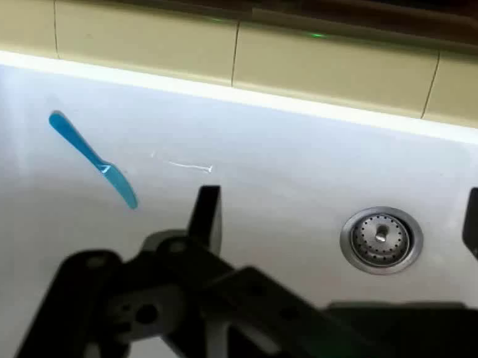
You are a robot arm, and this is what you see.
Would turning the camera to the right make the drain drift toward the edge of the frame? no
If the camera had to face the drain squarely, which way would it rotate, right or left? right
